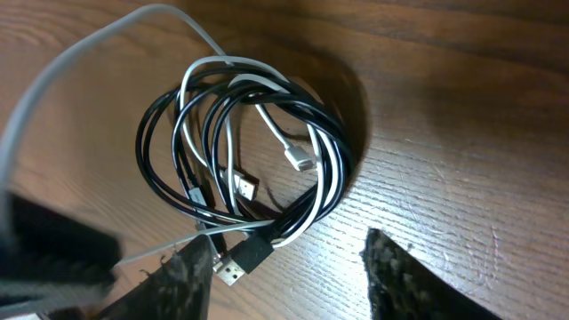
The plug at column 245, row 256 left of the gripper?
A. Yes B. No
A. Yes
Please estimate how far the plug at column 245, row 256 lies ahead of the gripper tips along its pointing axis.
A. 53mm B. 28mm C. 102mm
A. 53mm
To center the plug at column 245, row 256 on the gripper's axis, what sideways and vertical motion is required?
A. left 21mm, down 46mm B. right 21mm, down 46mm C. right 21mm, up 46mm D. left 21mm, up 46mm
A. left 21mm, down 46mm
